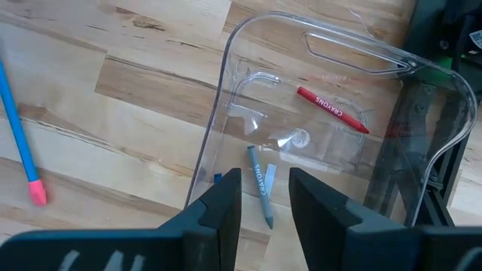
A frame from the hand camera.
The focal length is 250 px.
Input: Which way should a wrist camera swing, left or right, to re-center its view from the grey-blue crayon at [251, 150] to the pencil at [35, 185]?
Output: Left.
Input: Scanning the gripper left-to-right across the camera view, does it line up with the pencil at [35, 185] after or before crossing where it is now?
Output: Before.
